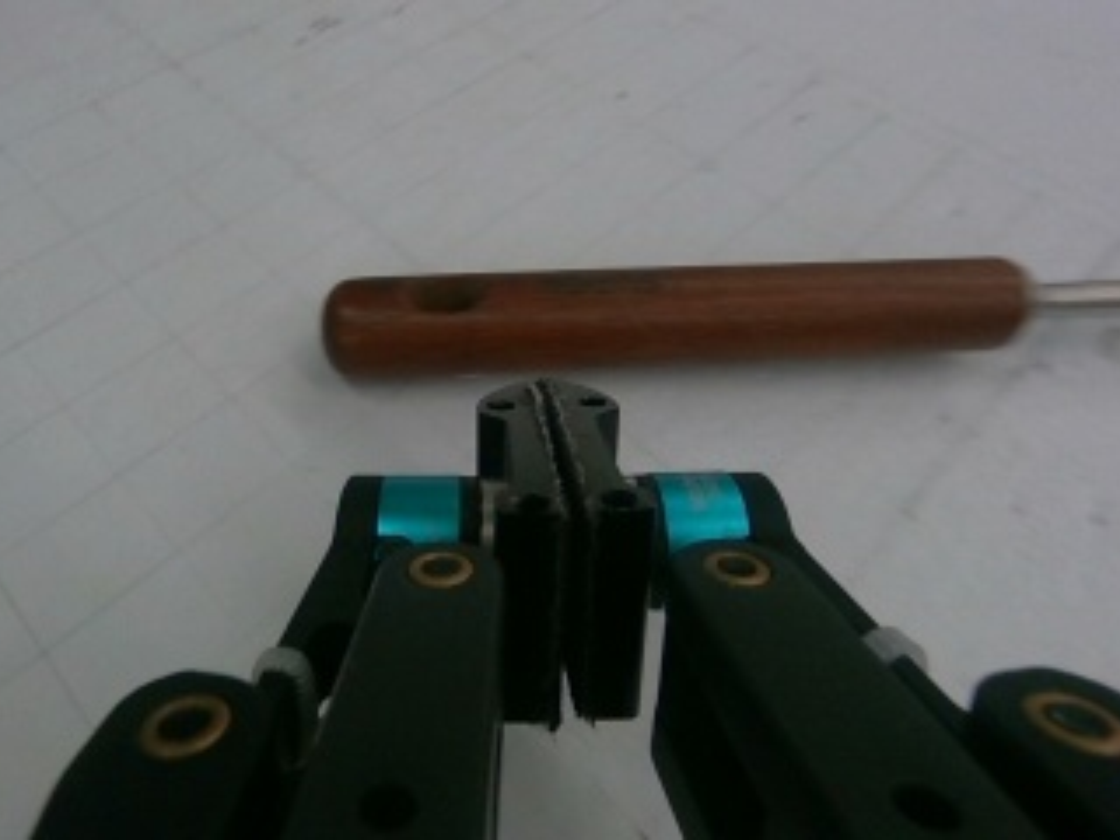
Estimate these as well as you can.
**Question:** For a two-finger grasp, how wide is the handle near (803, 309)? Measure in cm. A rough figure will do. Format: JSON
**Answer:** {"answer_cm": 2}

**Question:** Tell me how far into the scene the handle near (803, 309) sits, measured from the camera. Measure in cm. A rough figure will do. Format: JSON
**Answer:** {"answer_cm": 14}

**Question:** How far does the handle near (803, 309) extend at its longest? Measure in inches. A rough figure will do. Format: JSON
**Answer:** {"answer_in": 5}

